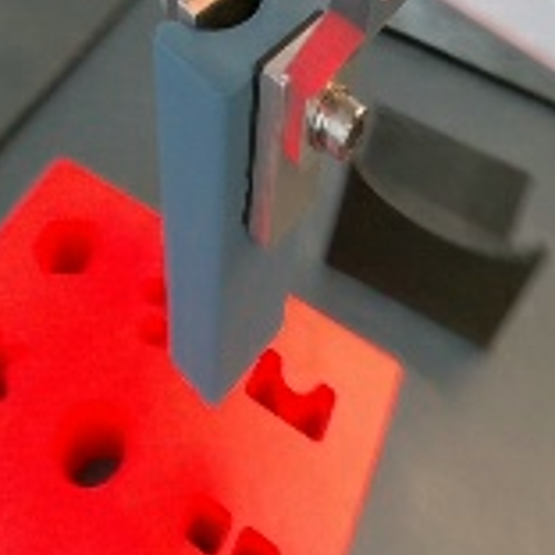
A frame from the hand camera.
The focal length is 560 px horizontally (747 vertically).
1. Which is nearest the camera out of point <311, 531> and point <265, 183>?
Point <265, 183>.
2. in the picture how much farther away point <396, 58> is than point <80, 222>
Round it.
8 inches.
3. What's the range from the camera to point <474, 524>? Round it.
13 inches.
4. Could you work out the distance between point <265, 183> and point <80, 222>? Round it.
9 inches.
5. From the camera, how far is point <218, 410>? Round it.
11 inches.
